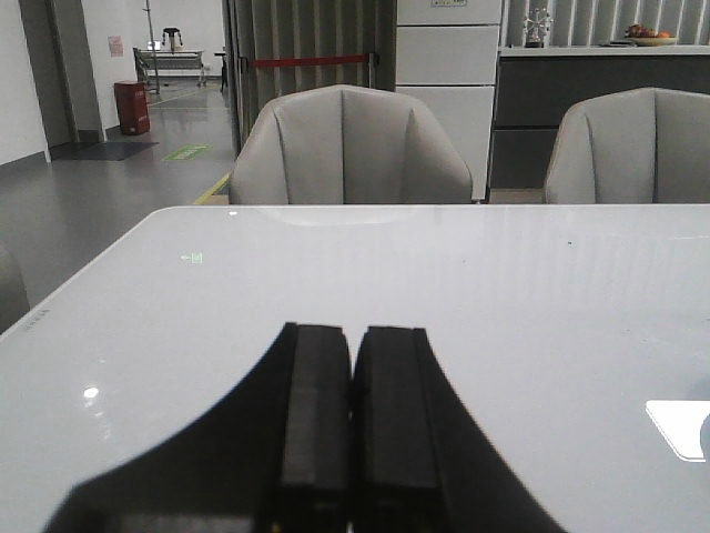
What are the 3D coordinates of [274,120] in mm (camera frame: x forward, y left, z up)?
(1118, 167, 249)

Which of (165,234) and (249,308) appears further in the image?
(165,234)

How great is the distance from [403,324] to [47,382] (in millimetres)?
314

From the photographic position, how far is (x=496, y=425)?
0.392m

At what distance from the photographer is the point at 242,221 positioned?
2.770 feet

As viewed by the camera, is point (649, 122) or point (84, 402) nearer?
point (84, 402)

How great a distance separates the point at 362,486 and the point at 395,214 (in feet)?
2.618

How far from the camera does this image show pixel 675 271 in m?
0.640

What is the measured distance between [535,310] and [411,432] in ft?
1.662

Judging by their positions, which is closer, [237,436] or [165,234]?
[237,436]

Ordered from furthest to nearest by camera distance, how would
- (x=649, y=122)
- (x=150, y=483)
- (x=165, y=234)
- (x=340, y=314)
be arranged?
(x=649, y=122) → (x=165, y=234) → (x=340, y=314) → (x=150, y=483)

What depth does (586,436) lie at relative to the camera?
15.00 inches

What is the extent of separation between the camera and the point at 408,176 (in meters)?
1.136

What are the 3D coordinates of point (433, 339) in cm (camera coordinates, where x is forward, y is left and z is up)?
(50.6, -7.2, -9.0)

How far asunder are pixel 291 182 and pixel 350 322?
2.115 ft

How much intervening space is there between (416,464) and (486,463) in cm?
1.0

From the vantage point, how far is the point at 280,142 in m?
1.121

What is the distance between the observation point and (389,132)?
45.24 inches

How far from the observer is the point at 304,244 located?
74.4cm

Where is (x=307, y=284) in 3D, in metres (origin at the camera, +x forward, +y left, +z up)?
(0.622, 0.055, -0.049)

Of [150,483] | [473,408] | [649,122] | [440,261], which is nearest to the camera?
[150,483]

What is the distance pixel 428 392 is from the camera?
0.302 feet

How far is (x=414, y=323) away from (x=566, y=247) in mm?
298
